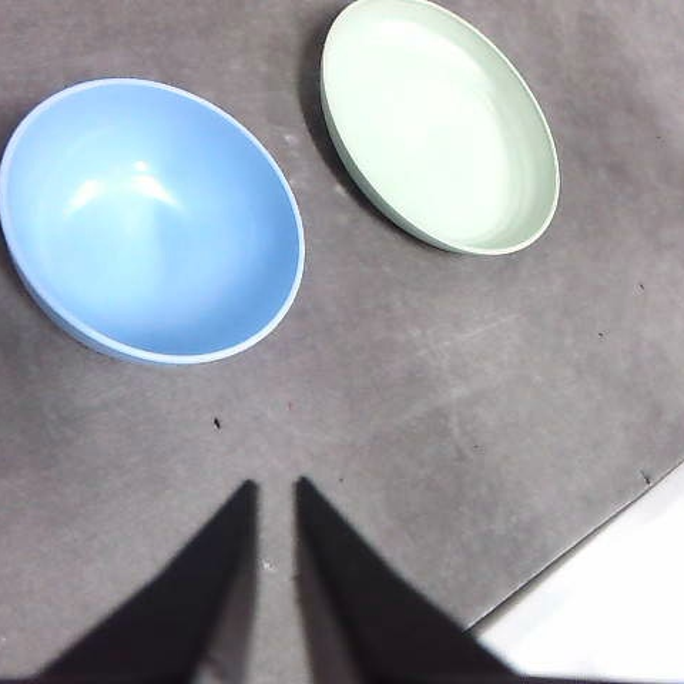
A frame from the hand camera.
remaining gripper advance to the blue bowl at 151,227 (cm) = 22.7
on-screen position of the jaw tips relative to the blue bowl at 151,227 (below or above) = below
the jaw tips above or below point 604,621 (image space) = above
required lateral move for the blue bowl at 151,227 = left
